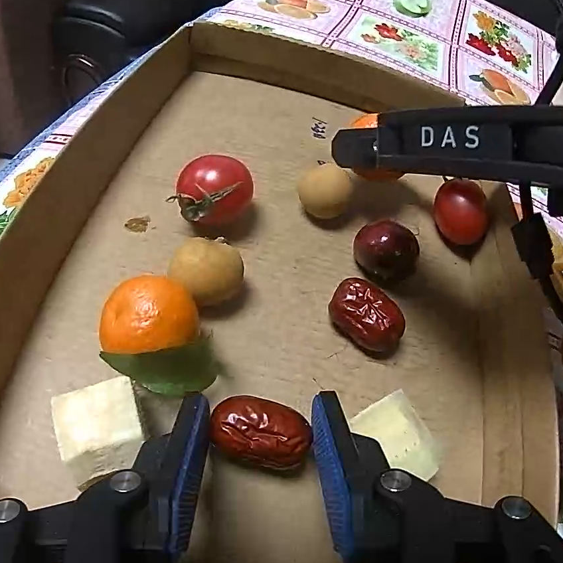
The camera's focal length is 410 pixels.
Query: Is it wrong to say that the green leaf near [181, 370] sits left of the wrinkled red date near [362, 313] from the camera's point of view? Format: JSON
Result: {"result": "no"}
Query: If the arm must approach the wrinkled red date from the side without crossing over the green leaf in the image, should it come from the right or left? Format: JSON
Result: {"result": "right"}
